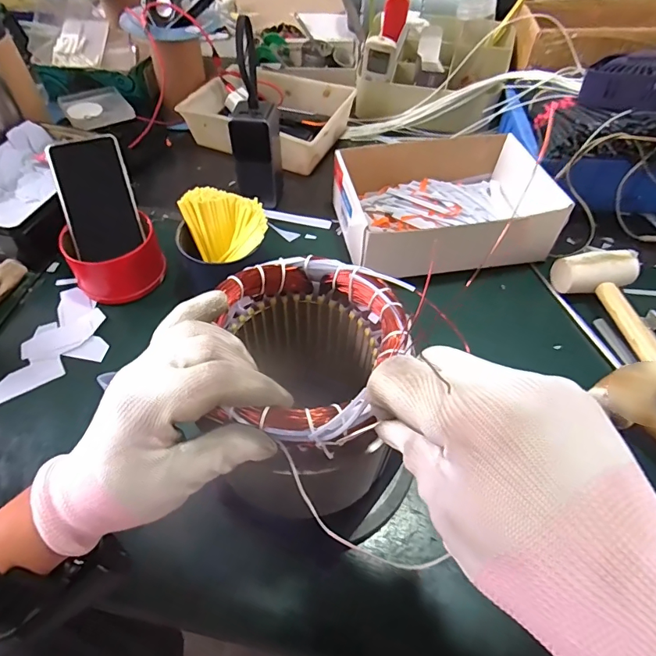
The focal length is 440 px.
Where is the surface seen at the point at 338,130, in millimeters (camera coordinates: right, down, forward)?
(15, -317, 706)

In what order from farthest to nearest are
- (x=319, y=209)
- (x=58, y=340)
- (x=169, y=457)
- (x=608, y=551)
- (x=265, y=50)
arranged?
(x=265, y=50) → (x=319, y=209) → (x=58, y=340) → (x=169, y=457) → (x=608, y=551)

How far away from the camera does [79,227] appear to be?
0.49 metres

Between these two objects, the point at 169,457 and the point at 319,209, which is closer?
the point at 169,457

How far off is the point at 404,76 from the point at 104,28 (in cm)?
51.6

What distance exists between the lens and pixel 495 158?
63.4 cm

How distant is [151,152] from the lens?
0.68 m

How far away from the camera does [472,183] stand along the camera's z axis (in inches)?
25.18

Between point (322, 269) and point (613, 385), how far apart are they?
0.997 feet

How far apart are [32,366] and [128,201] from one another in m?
0.21

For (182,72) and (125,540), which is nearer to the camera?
(125,540)

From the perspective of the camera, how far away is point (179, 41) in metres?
0.66

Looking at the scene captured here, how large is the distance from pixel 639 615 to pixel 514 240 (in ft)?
1.38

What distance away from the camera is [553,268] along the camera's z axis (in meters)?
0.53

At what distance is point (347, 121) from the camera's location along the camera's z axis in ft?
2.42

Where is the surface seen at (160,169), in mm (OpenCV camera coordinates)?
(-263, -247, 669)

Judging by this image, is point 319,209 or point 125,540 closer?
point 125,540

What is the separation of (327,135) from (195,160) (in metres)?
0.22

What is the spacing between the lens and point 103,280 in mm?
490

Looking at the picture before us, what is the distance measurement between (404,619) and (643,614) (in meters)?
0.25

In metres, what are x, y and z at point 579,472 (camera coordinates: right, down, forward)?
(0.083, 0.048, 0.151)

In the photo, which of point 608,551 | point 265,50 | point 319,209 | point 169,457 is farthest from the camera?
point 265,50

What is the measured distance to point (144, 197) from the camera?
2.080 ft
